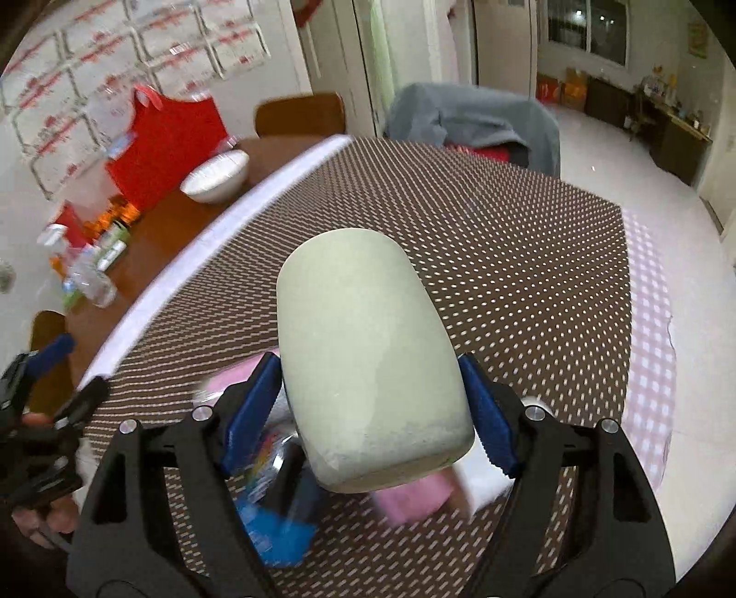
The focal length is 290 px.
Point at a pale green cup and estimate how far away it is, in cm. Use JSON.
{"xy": [368, 363], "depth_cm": 9.1}
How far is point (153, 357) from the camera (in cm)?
31.1
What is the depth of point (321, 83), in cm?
186.5
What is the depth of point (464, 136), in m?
0.664
